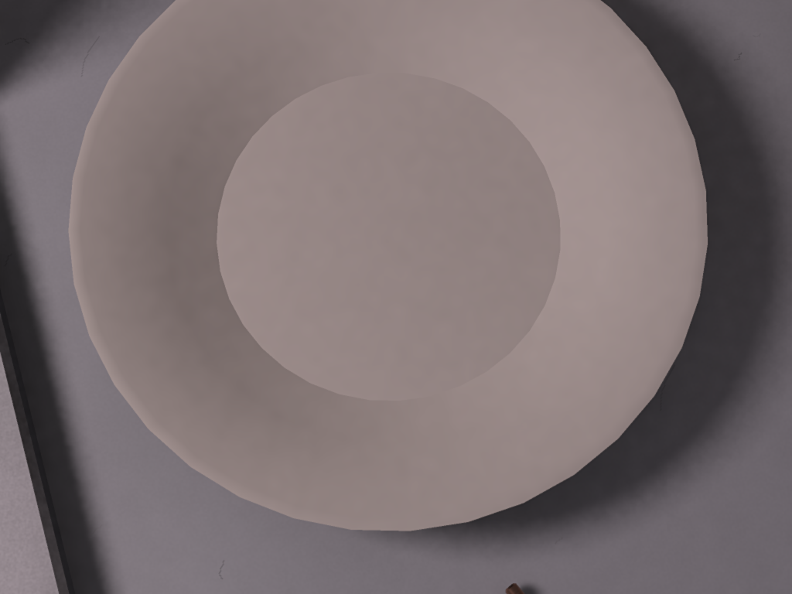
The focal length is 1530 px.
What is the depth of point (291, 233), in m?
0.40
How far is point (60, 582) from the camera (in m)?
0.37
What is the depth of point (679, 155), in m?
0.39
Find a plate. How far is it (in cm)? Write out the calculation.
Position in the image: (388, 247)
Edges: (72, 265), (704, 265)
Size in the image = 704 - 72 = 632 px
Real size: about 15.7 cm
Distance from the camera = focal length * real size / size in the image = 1530 * 15.7 / 632 = 38.0 cm
